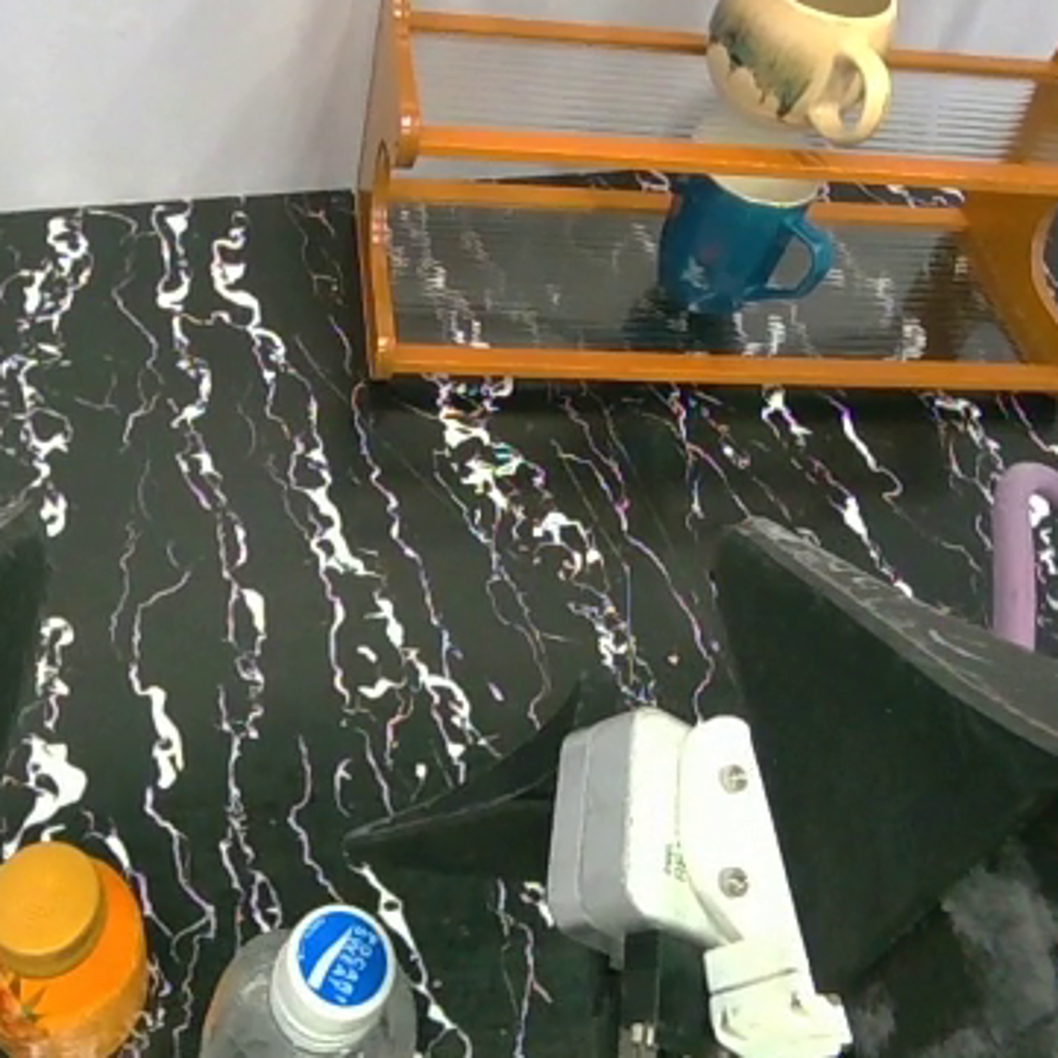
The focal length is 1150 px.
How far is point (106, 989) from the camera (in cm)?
40.8
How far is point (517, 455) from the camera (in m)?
0.702
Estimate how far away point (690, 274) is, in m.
0.754
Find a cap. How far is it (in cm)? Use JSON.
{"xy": [335, 971], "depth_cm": 29.6}
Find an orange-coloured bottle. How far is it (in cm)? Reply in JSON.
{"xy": [63, 974], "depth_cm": 39.5}
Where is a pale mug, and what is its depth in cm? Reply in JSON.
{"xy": [798, 42], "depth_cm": 63.3}
